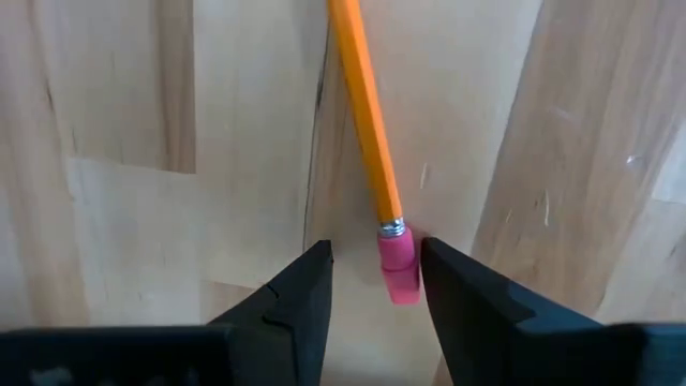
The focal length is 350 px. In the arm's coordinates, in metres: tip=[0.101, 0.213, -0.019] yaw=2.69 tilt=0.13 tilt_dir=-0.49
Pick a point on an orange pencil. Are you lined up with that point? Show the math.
Orange pencil: at (397, 242)
Where the gripper would land: (382, 253)
Offset right in the image ≈ 0.004 m
Offset up in the image ≈ 0.008 m
Image right, in the arm's axes = (cos(yaw), sin(yaw)) = (cos(2.69), sin(2.69)) = (-0.900, 0.436)
Image up, in the arm's axes = (-sin(yaw), cos(yaw)) = (-0.436, -0.900)
Move = offset right · image right + offset up · image up = 0.004 · (-0.900, 0.436) + 0.008 · (-0.436, -0.900) = (-0.007, -0.005) m
Goal = tip + move = (0.101, 0.213) + (-0.007, -0.005) = (0.094, 0.208) m
Distance to move = √((-0.007)² + (-0.005)²) = 0.009 m
Lined up (within 0.02 m)? 0.009 < 0.02, so yes
